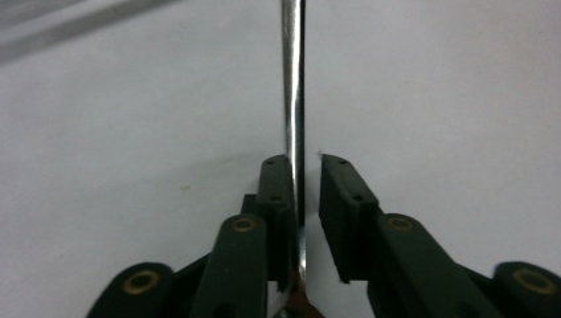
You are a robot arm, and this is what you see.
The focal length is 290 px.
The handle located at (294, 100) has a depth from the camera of 11.5 cm.
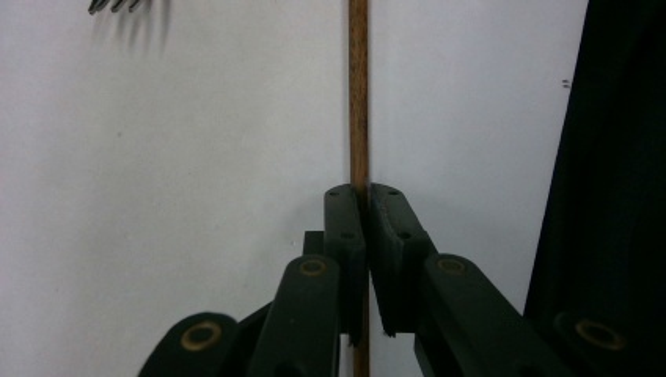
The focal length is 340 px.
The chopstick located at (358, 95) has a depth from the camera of 11.4 cm.
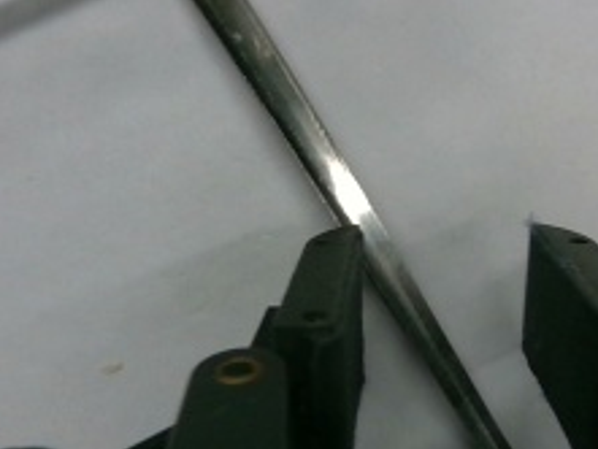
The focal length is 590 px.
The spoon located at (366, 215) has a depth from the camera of 11.4 cm.
